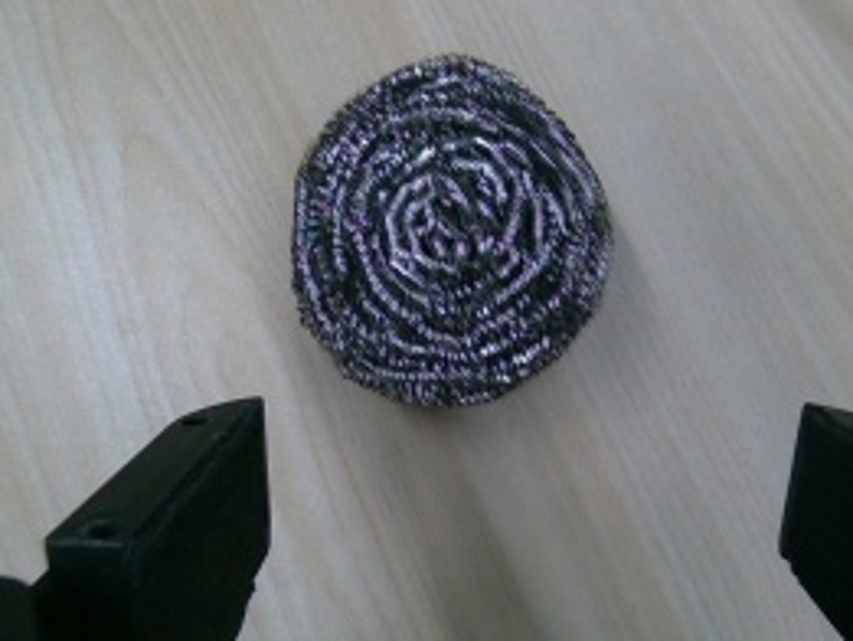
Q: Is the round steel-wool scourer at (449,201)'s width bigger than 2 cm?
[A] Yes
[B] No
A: A
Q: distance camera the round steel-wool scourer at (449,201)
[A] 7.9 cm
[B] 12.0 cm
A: B
